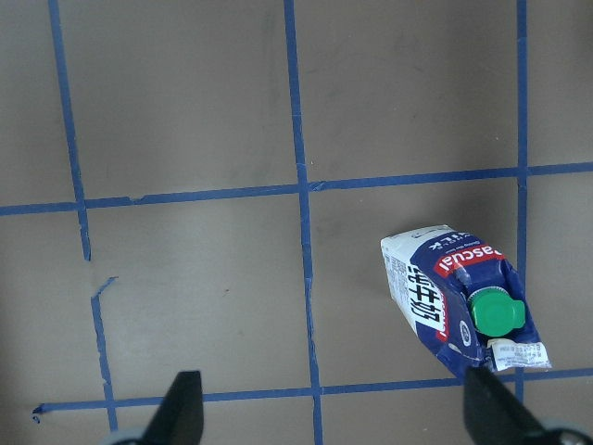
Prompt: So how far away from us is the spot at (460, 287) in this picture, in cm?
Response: roughly 30.1 cm

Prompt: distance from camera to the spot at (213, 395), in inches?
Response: roughly 20.0 in

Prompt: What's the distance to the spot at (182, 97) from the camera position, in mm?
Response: roughly 455 mm

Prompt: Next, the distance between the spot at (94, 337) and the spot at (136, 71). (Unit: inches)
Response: roughly 11.9 in

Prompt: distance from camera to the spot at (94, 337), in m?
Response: roughly 0.499 m

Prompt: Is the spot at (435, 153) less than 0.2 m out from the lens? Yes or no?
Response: no

